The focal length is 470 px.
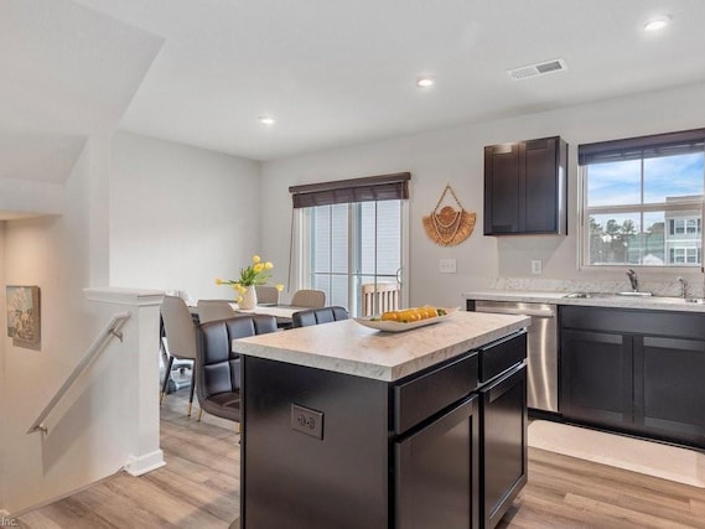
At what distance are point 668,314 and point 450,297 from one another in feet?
6.41

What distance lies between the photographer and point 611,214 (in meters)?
3.82

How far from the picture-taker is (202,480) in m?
2.67

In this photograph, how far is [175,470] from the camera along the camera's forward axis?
2811 millimetres

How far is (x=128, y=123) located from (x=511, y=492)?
4421 millimetres

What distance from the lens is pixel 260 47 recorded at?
292 cm

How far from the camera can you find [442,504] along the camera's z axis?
5.12 feet

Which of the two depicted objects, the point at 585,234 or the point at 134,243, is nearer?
the point at 585,234

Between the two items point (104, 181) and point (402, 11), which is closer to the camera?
point (402, 11)

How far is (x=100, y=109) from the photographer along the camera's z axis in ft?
10.7

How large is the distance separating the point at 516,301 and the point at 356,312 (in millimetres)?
2222

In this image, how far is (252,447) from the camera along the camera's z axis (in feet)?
5.55

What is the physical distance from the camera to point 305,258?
5884 millimetres

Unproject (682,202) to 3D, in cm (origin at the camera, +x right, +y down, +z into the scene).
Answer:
(252, -47, 351)

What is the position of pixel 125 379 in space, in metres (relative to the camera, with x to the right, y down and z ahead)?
(-1.45, 0.74, 3.04)

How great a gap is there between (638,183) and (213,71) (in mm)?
3352

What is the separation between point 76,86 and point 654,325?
4034 millimetres

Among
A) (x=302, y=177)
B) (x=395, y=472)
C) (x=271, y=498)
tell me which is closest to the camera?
(x=395, y=472)

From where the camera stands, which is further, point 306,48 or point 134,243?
point 134,243

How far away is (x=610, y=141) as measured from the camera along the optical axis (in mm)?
3711

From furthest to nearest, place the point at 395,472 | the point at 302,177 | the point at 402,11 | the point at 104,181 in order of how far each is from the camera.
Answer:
the point at 302,177
the point at 104,181
the point at 402,11
the point at 395,472

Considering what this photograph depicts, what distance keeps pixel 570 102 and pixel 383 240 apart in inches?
89.2

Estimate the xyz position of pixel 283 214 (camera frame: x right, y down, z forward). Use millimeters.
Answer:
(-878, -630, 6003)
